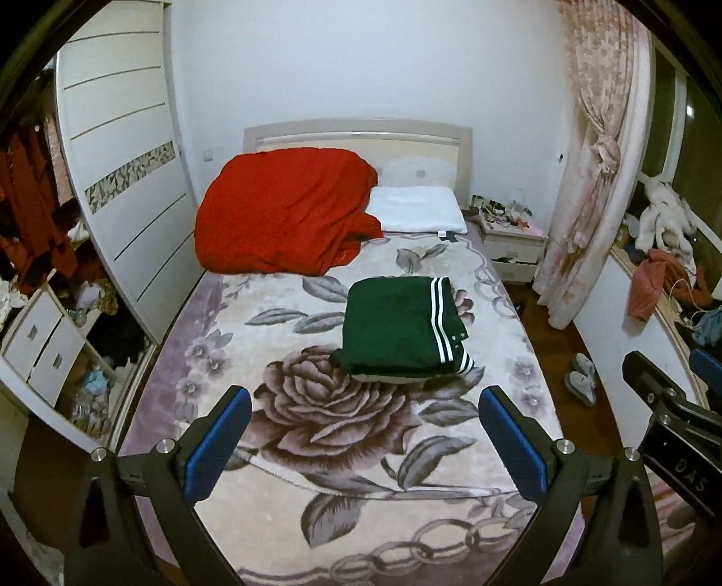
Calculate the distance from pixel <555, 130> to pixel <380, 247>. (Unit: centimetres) The direct distance between pixel <555, 130> and pixel <380, 247> works out to 147.6 cm.
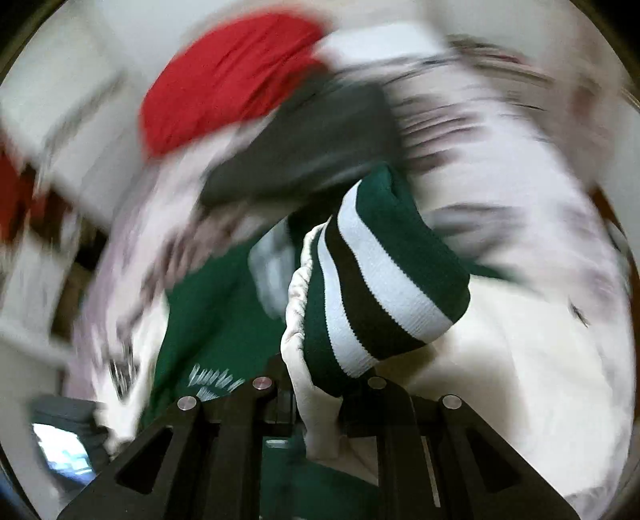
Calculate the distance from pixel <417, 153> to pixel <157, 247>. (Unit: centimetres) The direct distance between pixel <417, 153> and pixel <157, 247> works out to 34.0 cm.
